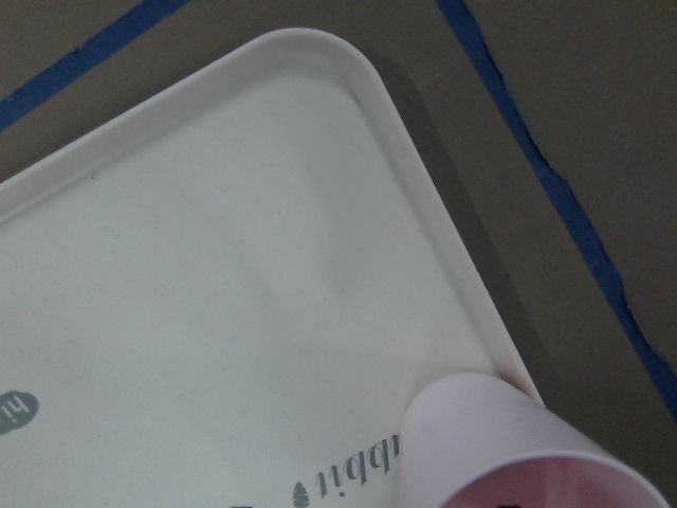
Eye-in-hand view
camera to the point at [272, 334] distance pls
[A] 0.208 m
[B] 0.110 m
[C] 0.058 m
A
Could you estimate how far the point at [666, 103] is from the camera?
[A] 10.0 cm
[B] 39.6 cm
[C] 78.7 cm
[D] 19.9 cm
D
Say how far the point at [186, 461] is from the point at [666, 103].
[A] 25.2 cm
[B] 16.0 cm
A
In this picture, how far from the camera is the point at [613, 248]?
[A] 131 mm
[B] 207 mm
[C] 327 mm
B
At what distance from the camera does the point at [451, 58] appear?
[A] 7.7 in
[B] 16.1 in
A
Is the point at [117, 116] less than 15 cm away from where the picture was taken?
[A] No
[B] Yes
A
